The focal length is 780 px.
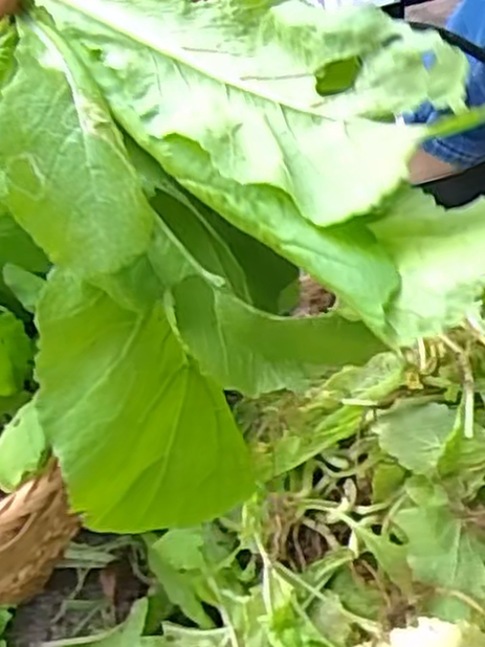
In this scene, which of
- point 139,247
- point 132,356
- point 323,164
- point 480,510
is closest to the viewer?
point 323,164

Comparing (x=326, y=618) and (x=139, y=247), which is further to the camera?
(x=326, y=618)

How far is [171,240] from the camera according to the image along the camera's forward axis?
0.266 metres

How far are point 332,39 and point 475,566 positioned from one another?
0.298 m

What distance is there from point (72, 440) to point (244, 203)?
4.38 inches

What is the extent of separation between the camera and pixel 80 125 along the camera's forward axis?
267 mm

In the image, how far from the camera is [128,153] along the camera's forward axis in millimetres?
270

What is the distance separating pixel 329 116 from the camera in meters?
0.235

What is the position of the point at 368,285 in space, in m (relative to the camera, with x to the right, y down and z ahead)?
(0.033, -0.010, 0.203)

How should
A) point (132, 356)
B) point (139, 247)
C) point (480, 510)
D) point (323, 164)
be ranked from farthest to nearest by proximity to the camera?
point (480, 510) > point (132, 356) > point (139, 247) > point (323, 164)

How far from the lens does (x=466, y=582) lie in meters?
0.416

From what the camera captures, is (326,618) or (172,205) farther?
(326,618)

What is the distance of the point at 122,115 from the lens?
0.272m

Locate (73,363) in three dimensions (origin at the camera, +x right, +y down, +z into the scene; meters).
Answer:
(-0.060, 0.014, 0.286)

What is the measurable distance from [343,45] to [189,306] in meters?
0.106

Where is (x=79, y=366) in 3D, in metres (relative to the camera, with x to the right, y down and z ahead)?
(-0.059, 0.015, 0.287)

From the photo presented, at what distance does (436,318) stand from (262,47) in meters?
0.130

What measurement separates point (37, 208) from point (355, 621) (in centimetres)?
30.2

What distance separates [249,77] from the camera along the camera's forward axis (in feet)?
0.843

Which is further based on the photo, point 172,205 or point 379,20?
point 172,205

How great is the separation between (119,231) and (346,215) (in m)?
0.087

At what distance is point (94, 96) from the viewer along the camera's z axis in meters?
0.274

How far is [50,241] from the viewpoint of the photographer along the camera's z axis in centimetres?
25.6
